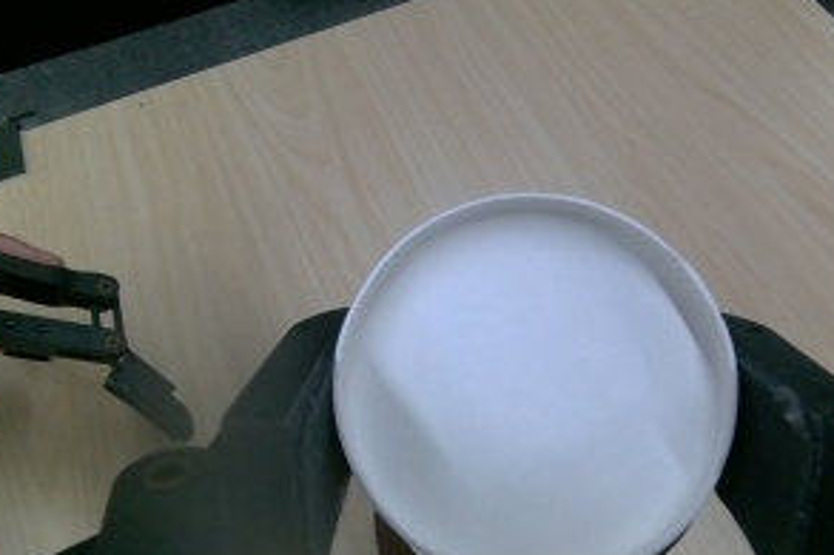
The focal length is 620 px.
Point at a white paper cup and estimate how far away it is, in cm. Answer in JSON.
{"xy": [539, 379], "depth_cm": 8.2}
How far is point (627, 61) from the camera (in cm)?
39.3
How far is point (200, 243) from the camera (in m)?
0.345
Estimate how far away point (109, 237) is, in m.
0.349
